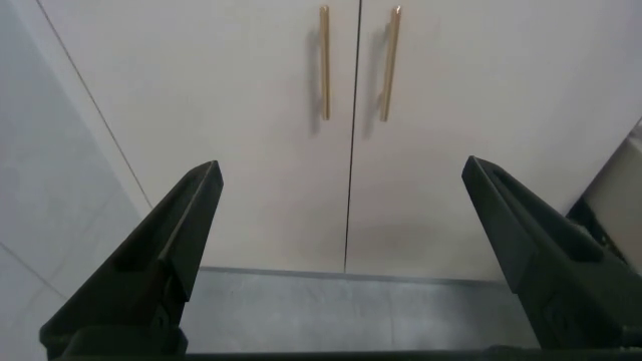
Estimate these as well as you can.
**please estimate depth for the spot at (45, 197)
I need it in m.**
about 0.443 metres

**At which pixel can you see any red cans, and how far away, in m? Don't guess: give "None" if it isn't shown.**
None

